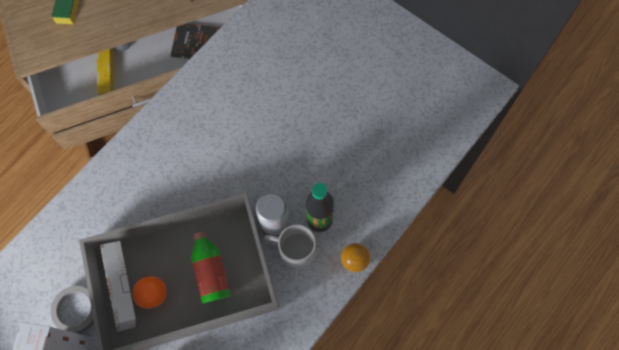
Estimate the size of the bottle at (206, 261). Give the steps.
Real size ~ 14.9 cm
Endpoints: (199, 233), (216, 299)
Apparent size = sqrt((216 - 199)**2 + (299 - 233)**2) = 68 px
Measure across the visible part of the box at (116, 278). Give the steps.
Real size ~ 18.8 cm
Endpoints: (109, 243), (127, 329)
Apparent size = sqrt((127 - 109)**2 + (329 - 243)**2) = 88 px
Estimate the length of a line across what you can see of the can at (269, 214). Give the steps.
Real size ~ 6.2 cm
Endpoints: (258, 218), (286, 209)
Apparent size = sqrt((286 - 258)**2 + (218 - 209)**2) = 29 px
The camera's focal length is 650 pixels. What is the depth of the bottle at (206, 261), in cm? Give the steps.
Depth = focal length * real size / apparent size = 650 * 14.9 / 68 = 142.4 cm
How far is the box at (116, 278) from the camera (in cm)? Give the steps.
Depth = focal length * real size / apparent size = 650 * 18.8 / 88 = 138.9 cm
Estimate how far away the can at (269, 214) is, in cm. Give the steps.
Depth = focal length * real size / apparent size = 650 * 6.2 / 29 = 139.0 cm
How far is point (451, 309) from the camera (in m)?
2.313
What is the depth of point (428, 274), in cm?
235.5
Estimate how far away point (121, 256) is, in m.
1.390
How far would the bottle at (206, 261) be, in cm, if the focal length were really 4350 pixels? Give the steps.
Depth = focal length * real size / apparent size = 4350 * 14.9 / 68 = 953.2 cm
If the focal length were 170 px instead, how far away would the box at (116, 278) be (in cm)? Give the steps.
Depth = focal length * real size / apparent size = 170 * 18.8 / 88 = 36.3 cm
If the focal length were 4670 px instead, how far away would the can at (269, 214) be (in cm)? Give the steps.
Depth = focal length * real size / apparent size = 4670 * 6.2 / 29 = 998.4 cm
